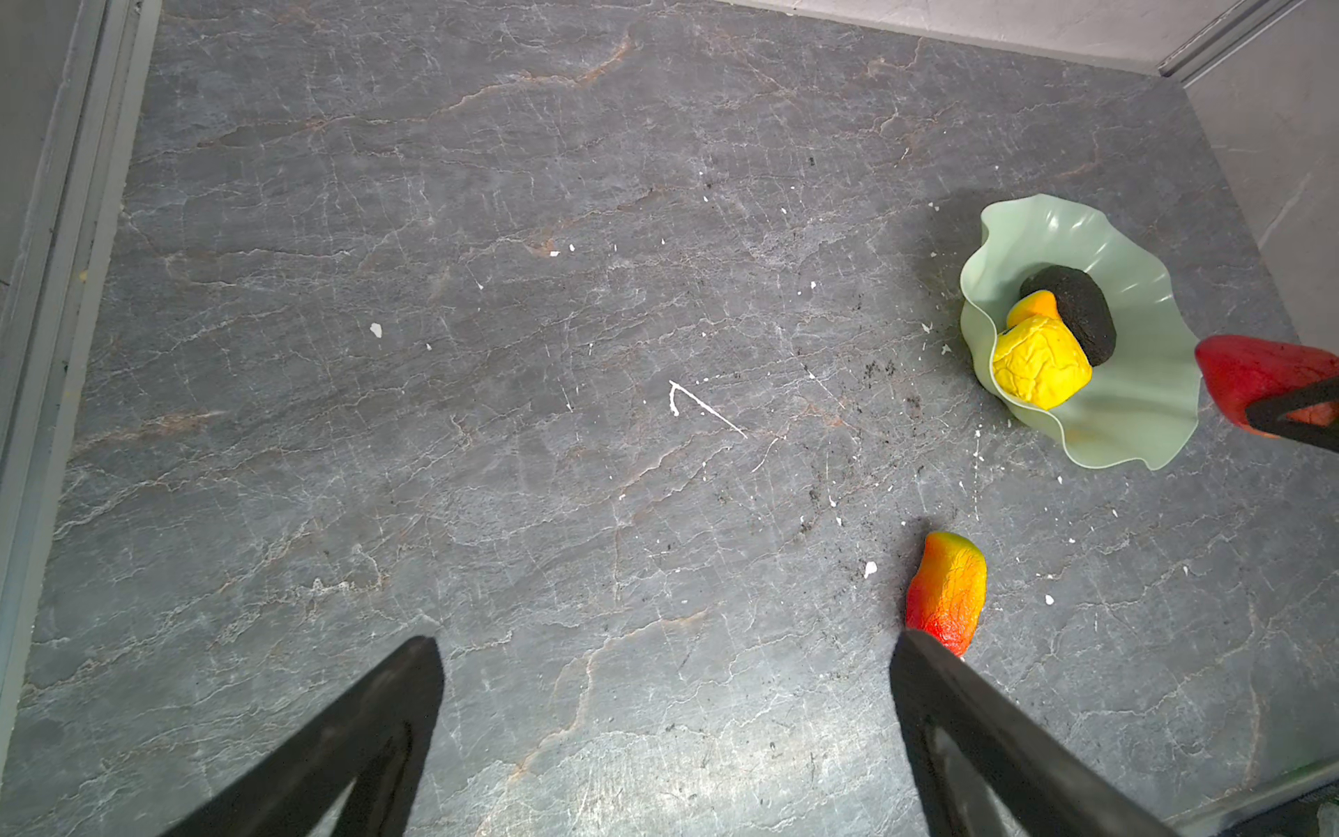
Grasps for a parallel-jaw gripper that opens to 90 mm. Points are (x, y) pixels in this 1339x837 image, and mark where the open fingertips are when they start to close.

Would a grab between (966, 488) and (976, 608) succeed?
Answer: No

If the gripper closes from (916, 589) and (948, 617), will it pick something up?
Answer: No

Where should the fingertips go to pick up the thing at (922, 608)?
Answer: [[933, 525], [941, 652]]

